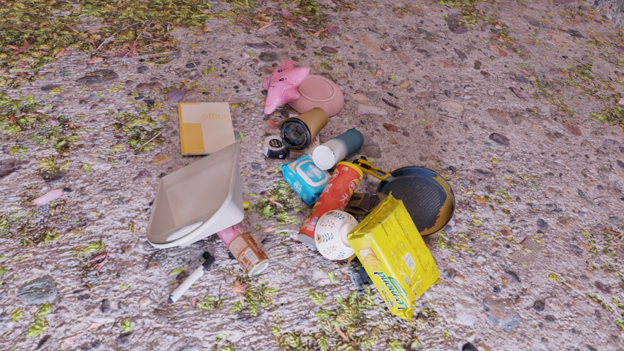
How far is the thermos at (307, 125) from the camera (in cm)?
122.1
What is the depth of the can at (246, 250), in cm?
99.3
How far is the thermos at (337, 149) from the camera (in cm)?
120.4
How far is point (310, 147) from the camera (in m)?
1.260
